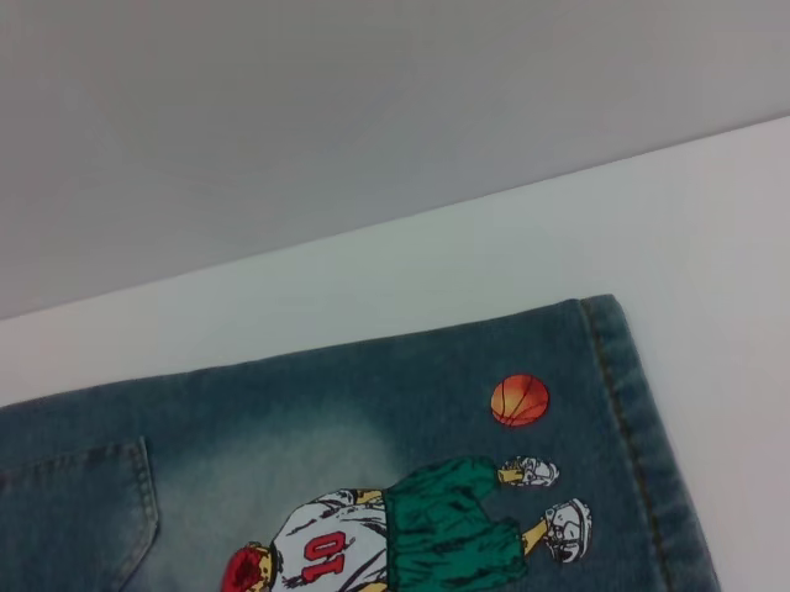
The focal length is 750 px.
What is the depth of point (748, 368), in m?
0.30
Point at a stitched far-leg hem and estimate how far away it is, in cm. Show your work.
Pixel: (636, 421)
Endpoints: (627, 453), (668, 440)
Apparent size = sqrt((668 - 627)^2 + (453 - 440)^2) = 43 px
Actual size: about 1.6 cm
Depth = focal length * actual size / apparent size = 750 * 1.6 / 43 = 27.9 cm
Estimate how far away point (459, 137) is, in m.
0.42
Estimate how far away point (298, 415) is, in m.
0.37
